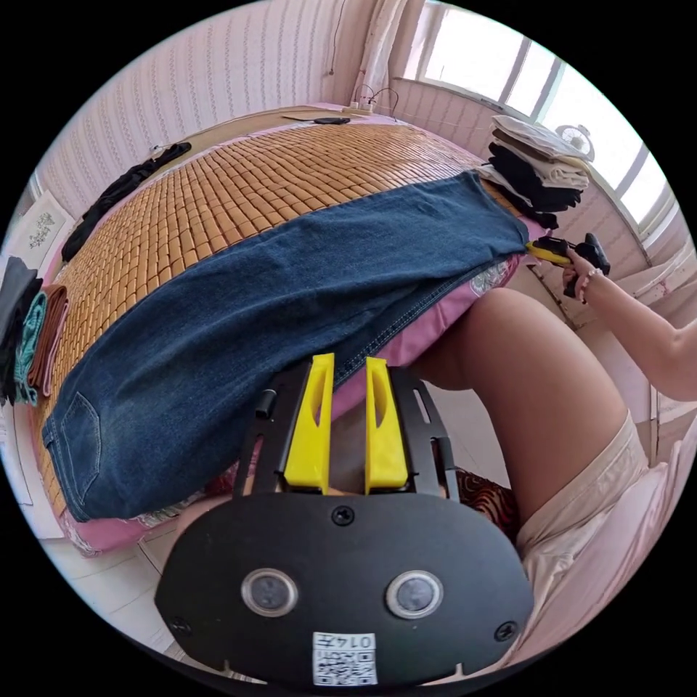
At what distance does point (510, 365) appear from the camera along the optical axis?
234mm

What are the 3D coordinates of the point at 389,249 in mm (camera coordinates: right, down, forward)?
(57, -152, 270)

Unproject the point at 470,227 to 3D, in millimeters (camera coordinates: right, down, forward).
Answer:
(254, -268, 337)

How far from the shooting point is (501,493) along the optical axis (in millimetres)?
209

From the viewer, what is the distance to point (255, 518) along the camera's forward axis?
4.3 cm

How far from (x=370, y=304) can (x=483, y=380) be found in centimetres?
22.3

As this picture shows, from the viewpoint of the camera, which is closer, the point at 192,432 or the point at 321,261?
the point at 192,432

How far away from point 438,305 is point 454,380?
193mm

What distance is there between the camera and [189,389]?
0.179 metres

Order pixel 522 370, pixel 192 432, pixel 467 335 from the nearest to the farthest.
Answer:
pixel 192 432, pixel 522 370, pixel 467 335

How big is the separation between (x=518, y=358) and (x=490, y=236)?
30.4 centimetres

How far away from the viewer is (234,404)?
184mm

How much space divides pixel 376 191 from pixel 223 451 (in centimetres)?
50.5

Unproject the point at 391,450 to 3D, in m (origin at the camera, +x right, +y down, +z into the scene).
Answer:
(0.015, 0.035, 0.069)

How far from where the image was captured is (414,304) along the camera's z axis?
249mm

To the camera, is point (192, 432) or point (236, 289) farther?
point (236, 289)

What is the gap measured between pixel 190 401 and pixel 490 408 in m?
0.415

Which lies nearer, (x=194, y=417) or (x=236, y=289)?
(x=194, y=417)

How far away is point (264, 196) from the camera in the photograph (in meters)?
0.315

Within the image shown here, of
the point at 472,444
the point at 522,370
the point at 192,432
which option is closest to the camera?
the point at 192,432

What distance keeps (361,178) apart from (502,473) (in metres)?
1.237

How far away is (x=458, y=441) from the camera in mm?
742

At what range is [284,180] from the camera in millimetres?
343
